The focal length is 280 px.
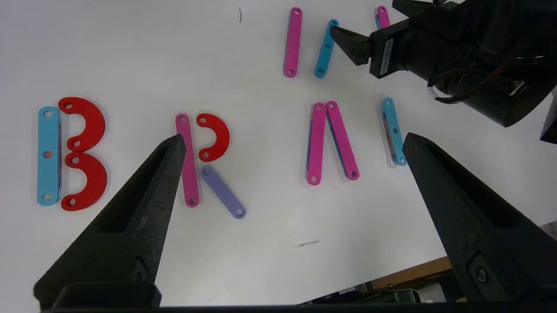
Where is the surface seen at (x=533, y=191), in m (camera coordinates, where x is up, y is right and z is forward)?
(-0.073, 0.496, 0.534)

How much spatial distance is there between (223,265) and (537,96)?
38.0 cm

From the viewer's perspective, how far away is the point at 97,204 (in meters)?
0.34

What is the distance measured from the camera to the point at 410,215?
452mm

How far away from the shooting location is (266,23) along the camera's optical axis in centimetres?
46.4

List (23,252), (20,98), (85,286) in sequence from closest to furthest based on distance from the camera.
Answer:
(85,286)
(23,252)
(20,98)

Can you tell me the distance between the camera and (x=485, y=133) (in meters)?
0.54

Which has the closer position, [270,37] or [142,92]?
[142,92]

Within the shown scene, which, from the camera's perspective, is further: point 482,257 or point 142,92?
point 142,92

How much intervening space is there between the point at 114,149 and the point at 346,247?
0.35 metres

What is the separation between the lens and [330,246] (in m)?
0.41

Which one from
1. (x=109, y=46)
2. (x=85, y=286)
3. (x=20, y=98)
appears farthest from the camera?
(x=109, y=46)

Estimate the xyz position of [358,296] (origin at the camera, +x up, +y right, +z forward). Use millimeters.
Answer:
(-209, 122, 410)

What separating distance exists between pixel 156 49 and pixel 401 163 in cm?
41.7

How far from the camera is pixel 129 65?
1.280ft

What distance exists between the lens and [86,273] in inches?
2.59

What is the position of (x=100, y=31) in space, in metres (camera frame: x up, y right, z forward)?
(0.173, -0.246, 0.391)

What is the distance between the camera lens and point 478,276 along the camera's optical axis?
81 mm

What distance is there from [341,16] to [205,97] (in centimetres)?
29.7

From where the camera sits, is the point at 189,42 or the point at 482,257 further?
the point at 189,42

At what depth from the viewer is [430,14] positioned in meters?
0.29

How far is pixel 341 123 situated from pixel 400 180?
0.14m

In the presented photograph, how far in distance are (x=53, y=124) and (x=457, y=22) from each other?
0.46 m
